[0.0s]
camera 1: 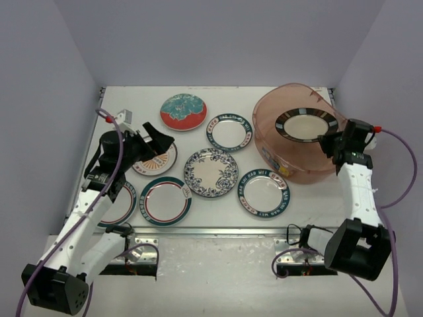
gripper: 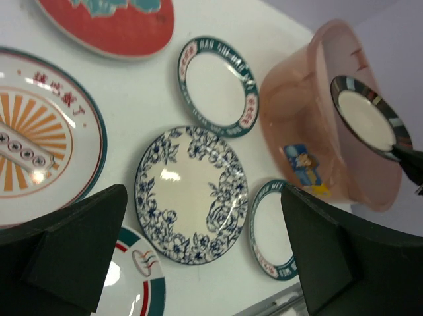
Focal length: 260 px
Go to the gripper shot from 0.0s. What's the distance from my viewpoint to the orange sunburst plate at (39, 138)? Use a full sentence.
From the lens, the orange sunburst plate at (39, 138) is about 0.299 m away.

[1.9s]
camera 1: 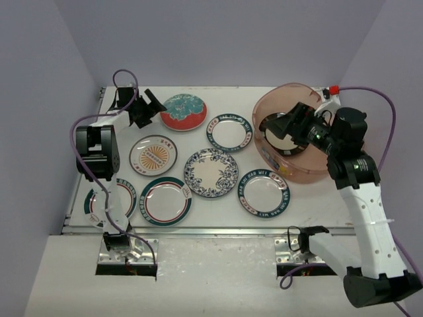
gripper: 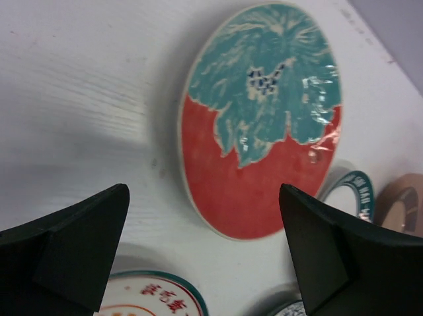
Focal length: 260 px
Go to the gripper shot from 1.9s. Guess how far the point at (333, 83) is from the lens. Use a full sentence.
The point at (333, 83) appears at a camera distance of 0.262 m.

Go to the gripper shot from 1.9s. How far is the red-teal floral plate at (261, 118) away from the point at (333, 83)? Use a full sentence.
Between the red-teal floral plate at (261, 118) and the point at (333, 83), the distance is 0.100 m.

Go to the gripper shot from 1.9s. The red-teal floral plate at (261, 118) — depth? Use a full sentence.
Relative to the camera, the red-teal floral plate at (261, 118) sits at a depth of 0.223 m.

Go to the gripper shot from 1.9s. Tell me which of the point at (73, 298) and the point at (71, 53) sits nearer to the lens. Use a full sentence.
Of the point at (73, 298) and the point at (71, 53), the lower depth value goes to the point at (73, 298).

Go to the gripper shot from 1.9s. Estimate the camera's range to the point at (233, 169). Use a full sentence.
The camera sees the point at (233, 169) at a depth of 0.215 m.

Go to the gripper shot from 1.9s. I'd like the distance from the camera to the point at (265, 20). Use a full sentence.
The point at (265, 20) lies at roughly 0.195 m from the camera.

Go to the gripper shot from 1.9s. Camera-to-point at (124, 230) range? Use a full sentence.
Along the camera's viewing axis, the point at (124, 230) is 0.179 m out.

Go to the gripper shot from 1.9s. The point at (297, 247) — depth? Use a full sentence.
The point at (297, 247) sits 0.118 m from the camera.

